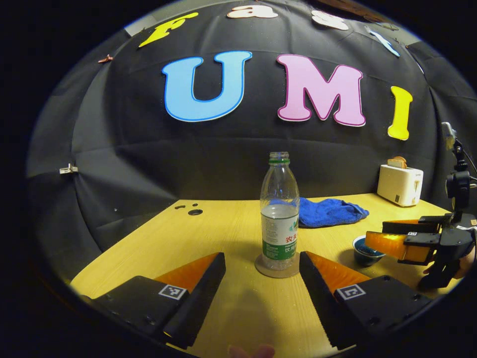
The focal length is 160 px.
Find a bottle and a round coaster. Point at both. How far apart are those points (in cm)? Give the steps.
Bottle: pixel (279, 190), depth ~ 20.7 cm
Round coaster: pixel (279, 274), depth ~ 23.2 cm
Difference in the image plane ~ 16.6 cm
Depth difference = 23.2 - 20.7 = 2.5 cm
Straight-line distance = sqrt(difference in the image plane**2 + depth difference**2) = sqrt(16.6**2 + 2.5**2) = 16.8 cm
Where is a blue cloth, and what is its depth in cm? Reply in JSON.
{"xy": [330, 213], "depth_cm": 43.1}
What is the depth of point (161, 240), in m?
0.332
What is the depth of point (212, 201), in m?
0.612
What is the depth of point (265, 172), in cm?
56.6
